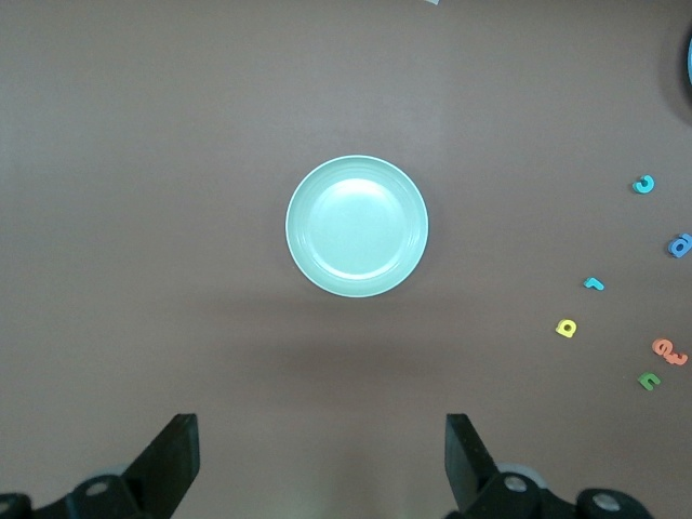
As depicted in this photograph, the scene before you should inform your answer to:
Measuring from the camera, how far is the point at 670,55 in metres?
0.570

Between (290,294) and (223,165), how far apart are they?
0.208m

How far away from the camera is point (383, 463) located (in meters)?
0.662

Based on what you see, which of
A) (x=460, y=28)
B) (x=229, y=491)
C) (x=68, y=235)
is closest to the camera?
(x=460, y=28)

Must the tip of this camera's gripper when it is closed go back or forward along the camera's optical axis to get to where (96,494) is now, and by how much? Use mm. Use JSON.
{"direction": "back", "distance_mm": 64}

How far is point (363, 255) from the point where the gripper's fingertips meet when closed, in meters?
0.449

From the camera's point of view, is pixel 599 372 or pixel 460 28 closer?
pixel 460 28

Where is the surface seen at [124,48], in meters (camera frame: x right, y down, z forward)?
(-0.309, -0.297, 0.571)

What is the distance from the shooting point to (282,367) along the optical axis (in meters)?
0.638

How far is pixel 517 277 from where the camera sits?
0.617 meters

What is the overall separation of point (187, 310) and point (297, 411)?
228 mm

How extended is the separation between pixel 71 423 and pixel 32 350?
5.05 inches

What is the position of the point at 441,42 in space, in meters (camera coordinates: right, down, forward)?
(0.126, -0.303, 0.569)

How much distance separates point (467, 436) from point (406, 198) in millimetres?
481

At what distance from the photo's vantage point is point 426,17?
1.850 feet

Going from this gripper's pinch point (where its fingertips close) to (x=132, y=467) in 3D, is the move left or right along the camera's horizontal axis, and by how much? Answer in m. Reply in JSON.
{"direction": "left", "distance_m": 0.050}

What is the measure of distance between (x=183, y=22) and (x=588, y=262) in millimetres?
666

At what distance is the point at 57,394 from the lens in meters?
0.647

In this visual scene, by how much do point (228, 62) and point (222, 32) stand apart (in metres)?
0.039

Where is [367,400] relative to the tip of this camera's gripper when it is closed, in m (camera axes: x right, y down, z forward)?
(0.038, 0.148, 0.482)

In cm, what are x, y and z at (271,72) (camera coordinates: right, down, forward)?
(-10.7, -26.4, 57.5)

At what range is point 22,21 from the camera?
56.6 centimetres

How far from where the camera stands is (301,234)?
1.948ft

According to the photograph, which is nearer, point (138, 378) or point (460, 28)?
point (460, 28)

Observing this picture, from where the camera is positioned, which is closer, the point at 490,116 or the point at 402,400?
the point at 490,116

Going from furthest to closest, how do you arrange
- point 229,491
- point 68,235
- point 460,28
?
point 229,491, point 68,235, point 460,28

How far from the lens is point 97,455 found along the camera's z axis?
2.171 ft
